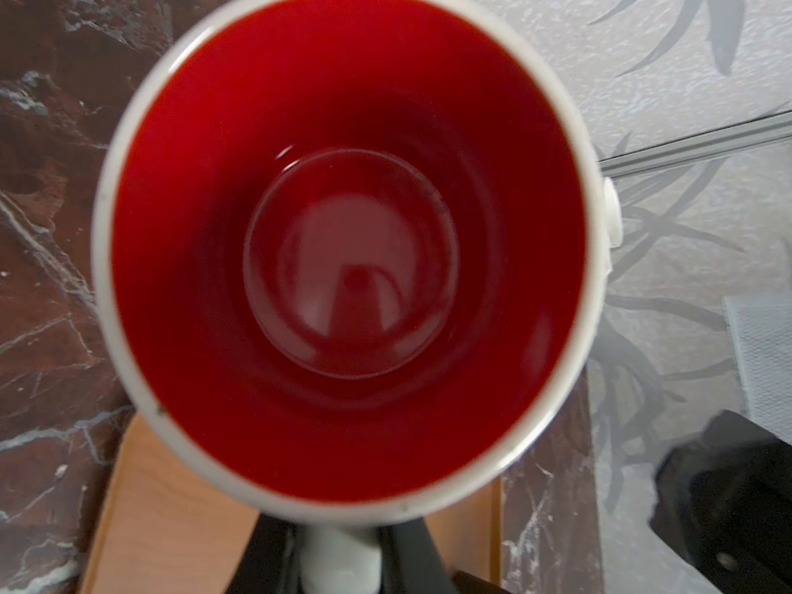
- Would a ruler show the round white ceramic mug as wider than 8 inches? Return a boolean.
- False
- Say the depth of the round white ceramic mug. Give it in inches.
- 2.3 inches
